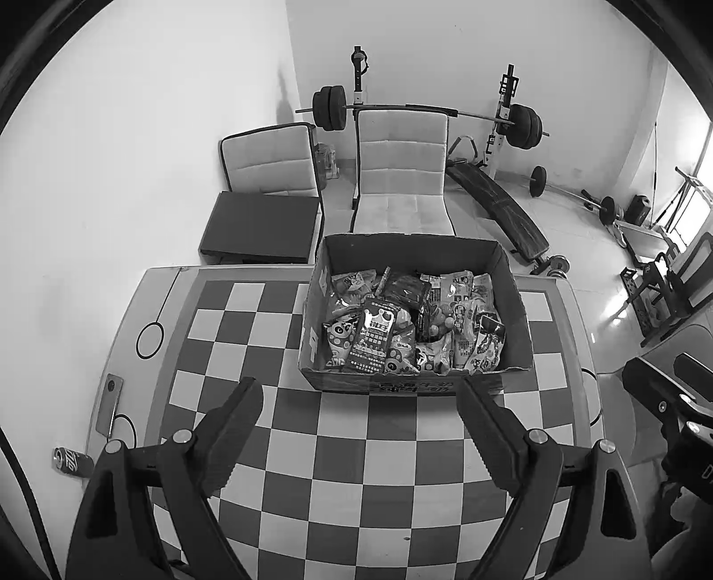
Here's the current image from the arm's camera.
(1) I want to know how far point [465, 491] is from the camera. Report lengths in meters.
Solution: 0.339
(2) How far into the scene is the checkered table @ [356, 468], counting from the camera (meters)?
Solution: 0.376
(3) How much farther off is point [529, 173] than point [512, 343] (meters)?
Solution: 1.750
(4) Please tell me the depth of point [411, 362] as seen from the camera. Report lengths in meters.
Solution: 0.420
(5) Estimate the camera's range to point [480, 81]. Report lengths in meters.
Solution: 1.535
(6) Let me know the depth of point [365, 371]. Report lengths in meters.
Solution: 0.408
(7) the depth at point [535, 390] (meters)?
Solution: 0.433
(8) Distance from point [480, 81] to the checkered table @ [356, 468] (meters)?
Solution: 2.575
